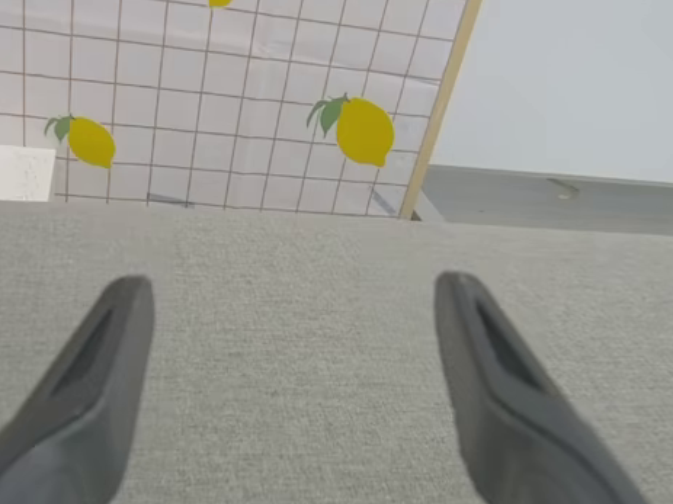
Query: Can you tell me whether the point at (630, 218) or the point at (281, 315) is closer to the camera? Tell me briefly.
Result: The point at (281, 315).
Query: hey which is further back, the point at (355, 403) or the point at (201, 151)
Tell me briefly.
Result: The point at (201, 151).
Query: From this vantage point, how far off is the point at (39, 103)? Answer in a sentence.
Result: It's about 786 mm away.
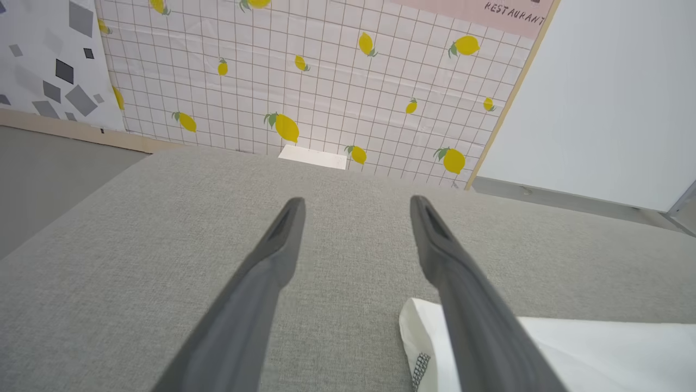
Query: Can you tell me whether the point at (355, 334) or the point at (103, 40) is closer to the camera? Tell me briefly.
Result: The point at (355, 334).
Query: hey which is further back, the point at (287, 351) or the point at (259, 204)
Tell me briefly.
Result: The point at (259, 204).
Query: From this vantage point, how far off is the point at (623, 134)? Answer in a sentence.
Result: It's about 1039 mm away.
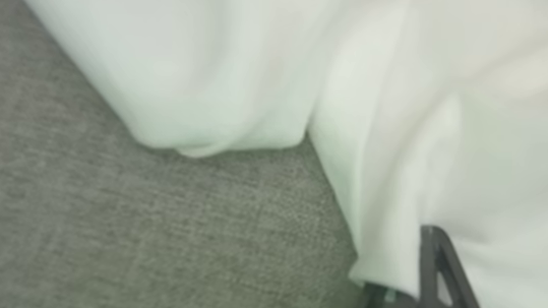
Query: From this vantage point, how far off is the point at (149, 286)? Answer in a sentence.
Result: It's about 122 mm away.
